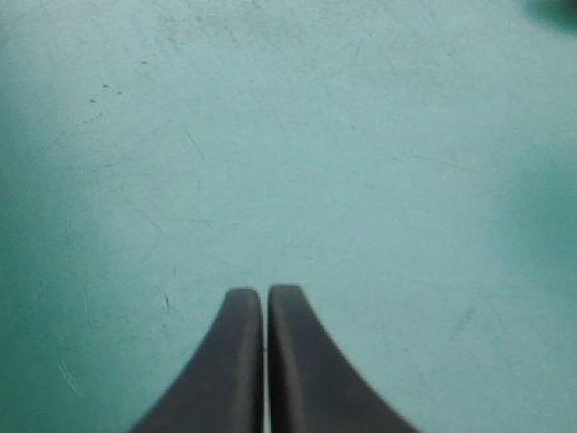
the spot at pixel <423, 64> depth: 0.42 meters
the spot at pixel <519, 33>/the spot at pixel <457, 416> farther from lens: the spot at pixel <519, 33>
the spot at pixel <14, 239> z-depth: 0.33 meters
real distance the spot at pixel <508, 384> to the spot at pixel <519, 33>: 0.25 meters
range to the spot at pixel <422, 173>: 0.37 meters
camera-to-spot at pixel <148, 123> distance: 0.38 meters
